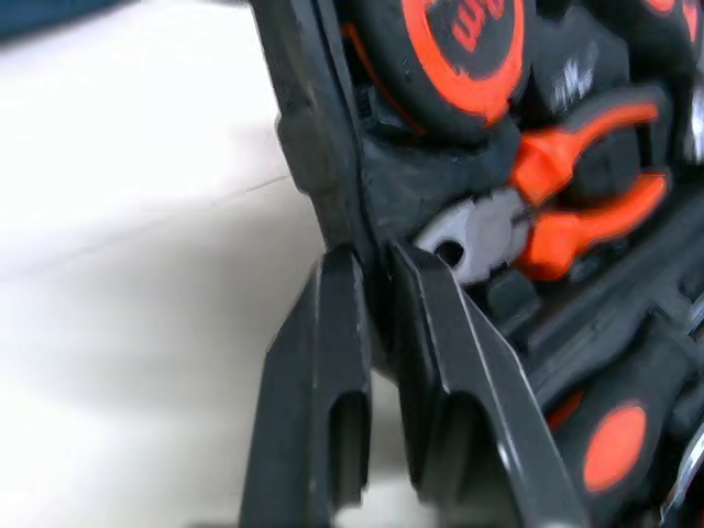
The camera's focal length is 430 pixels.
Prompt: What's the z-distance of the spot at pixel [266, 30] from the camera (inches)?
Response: 3.2 in

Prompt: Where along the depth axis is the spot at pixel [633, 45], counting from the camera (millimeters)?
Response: 135 mm

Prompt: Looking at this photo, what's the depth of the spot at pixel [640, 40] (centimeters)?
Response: 13.4 cm

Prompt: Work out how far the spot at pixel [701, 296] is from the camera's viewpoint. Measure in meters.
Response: 0.132 m

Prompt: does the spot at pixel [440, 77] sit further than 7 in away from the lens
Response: no

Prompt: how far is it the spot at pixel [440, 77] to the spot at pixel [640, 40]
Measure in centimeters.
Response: 8.8 cm

